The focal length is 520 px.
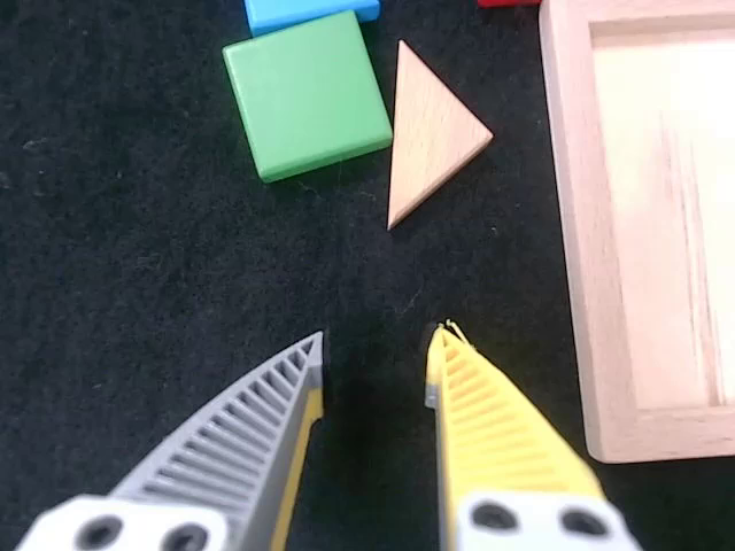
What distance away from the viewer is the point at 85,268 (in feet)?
0.446

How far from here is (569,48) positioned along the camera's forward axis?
0.133m

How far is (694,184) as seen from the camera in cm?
13.6

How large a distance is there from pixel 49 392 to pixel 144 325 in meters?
0.029

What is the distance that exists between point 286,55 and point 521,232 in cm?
7.5

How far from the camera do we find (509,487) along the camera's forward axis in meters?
0.084

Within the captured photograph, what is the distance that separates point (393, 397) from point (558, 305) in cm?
4.9

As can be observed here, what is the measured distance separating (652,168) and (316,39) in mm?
93

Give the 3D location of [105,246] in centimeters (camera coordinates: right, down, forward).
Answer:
(-6.5, -0.6, 13.6)

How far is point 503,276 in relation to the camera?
0.136 m

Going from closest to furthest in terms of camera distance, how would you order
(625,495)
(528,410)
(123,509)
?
(123,509)
(528,410)
(625,495)

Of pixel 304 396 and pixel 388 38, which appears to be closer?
pixel 304 396

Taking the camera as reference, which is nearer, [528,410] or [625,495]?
[528,410]

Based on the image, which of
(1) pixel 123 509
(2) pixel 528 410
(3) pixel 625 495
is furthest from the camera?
(3) pixel 625 495

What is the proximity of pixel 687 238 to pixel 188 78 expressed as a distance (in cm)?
13.7

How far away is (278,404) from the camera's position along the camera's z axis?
10.2 centimetres

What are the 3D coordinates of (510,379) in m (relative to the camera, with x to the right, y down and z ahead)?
(0.040, 0.028, 0.134)

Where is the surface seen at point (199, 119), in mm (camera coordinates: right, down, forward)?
(-41, -40, 140)

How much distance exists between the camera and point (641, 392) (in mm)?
131

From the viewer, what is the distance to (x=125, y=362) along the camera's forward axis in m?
0.134

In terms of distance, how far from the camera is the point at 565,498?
0.076m

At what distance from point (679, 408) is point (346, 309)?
87mm
